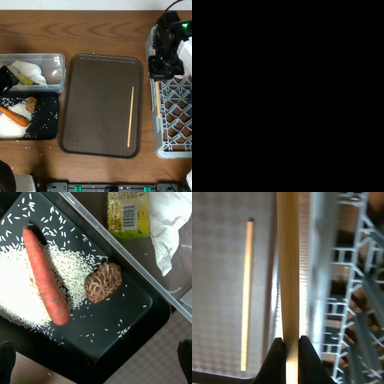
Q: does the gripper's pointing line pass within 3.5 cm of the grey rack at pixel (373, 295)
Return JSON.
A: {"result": false}
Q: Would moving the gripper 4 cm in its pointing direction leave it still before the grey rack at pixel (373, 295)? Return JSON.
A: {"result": true}
